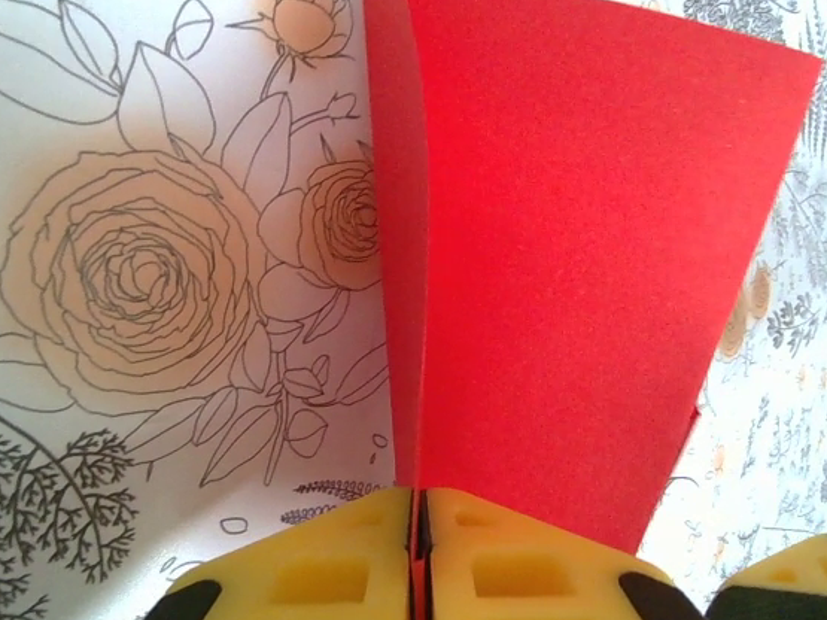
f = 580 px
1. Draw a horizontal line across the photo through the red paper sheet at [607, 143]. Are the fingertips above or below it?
below
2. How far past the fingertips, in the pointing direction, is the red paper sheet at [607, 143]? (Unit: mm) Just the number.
44
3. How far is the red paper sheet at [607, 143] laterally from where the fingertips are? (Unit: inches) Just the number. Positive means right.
+1.4
